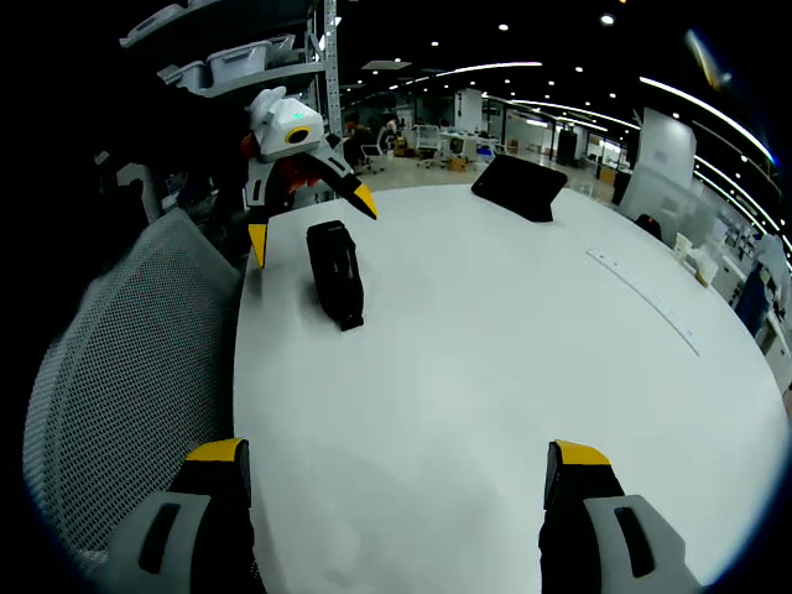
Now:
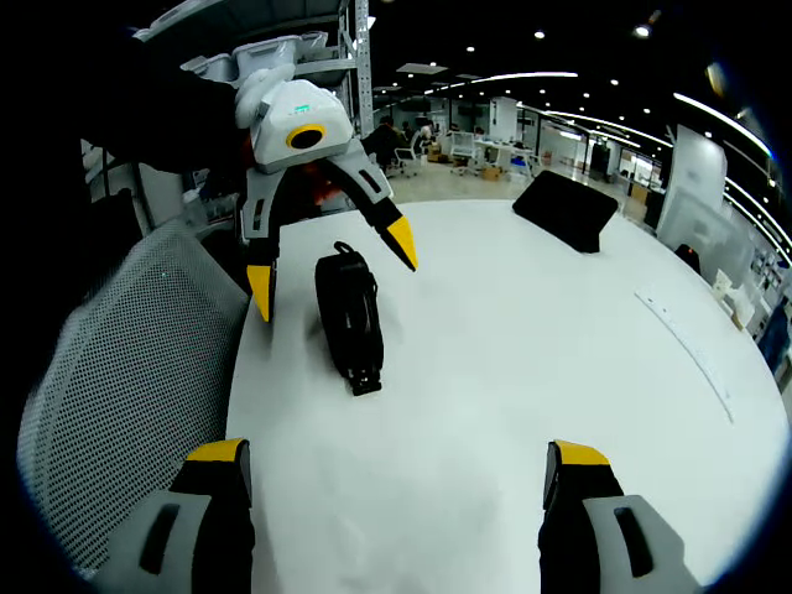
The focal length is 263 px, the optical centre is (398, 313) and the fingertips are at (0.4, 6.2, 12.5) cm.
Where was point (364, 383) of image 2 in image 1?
[350, 318]
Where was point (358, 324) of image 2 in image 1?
[343, 270]
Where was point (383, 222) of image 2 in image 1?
[349, 189]
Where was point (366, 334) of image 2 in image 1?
[350, 280]
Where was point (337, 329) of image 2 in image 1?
[326, 274]
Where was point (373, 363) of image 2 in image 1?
[356, 301]
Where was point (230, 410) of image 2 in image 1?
[236, 368]
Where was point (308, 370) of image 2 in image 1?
[302, 314]
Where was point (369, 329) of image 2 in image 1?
[351, 276]
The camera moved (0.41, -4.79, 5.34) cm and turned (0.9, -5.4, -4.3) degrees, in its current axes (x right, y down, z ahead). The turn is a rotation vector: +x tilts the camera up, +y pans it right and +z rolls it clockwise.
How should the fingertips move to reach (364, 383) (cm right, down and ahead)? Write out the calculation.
In image 1: (350, 318)
Lens distortion: small
Corrected for the turn = (350, 318) rotated by (-0.9, 5.4, 4.3) degrees = (375, 319)
Parallax in y = 319 − 383 = -64 px
Pixels from centre = 319 − 313 = 6 px
Depth = (focal length × move down − pixels from centre × move ahead) ÷ parallax = (263 × (-4.79) − 6 × 5.34) ÷ (-64) = (-1259.77 − 32.04) ÷ (-64) = -1291.81 ÷ (-64) = 20.2 cm
Right of the camera ≈ -2.7 cm
Down from the camera ≈ 5.5 cm
Offset = (right, down, depth) − fingertips = (-2.7, 5.5, 20.2) − (0.4, 6.2, 12.5) = (-3.1, -0.7, 7.7) cm
Is that point where the fingertips would close? no
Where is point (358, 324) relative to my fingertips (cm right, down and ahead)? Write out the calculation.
In image 1: (343, 270)
Lens distortion: small
Corrected for the turn = (343, 270) rotated by (-0.9, 5.4, 4.3) degrees = (372, 272)
Parallax in y = 272 − 324 = -52 px
Pixels from centre = 272 − 313 = -41 px
Depth = (focal length × move down − pixels from centre × move ahead) ÷ parallax = (263 × (-4.79) − (-41) × 5.34) ÷ (-52) = (-1259.77 − (-218.94)) ÷ (-52) = -1040.83 ÷ (-52) = 20.0 cm
Right of the camera = (x − centre x) × depth ÷ focal length = (358 − 398) × 20.0 ÷ 263 = -3.0 cm
Down from the camera = (y − centre y) × depth ÷ focal length = (324 − 313) × 20.0 ÷ 263 = 0.8 cm
Offset = (right, down, depth) − fingertips = (-3.0, 0.8, 20.0) − (0.4, 6.2, 12.5) = (-3.4, -5.4, 7.5) cm
Is that point where the fingertips would close? no
